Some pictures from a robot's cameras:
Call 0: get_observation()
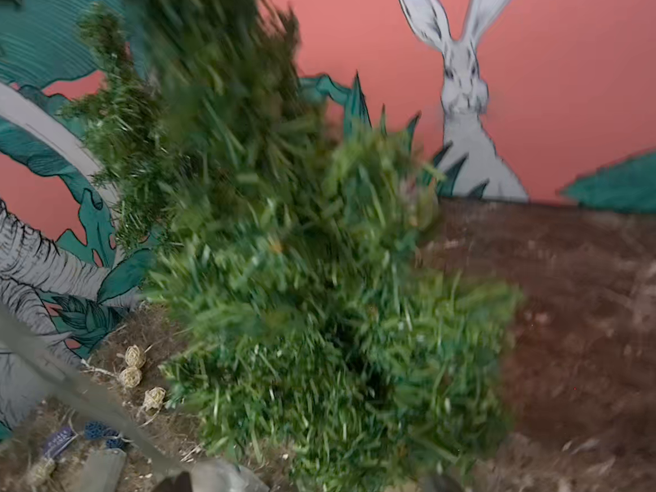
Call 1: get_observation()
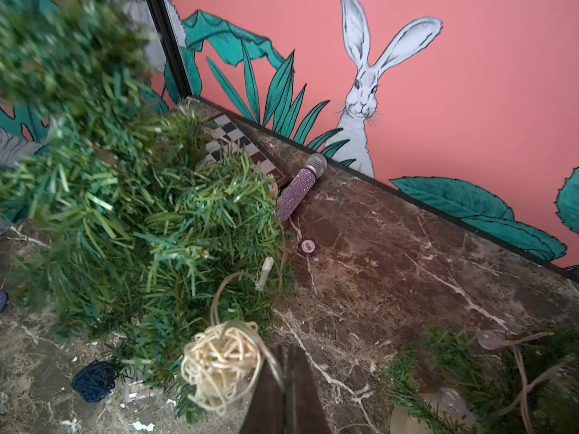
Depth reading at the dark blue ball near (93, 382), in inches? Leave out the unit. 7
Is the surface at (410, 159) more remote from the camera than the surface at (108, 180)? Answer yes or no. yes
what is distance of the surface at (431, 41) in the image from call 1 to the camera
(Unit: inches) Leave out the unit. 15
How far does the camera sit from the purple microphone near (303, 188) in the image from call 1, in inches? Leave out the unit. 20
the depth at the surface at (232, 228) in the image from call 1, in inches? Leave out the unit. 7
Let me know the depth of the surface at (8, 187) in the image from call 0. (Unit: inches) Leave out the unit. 23
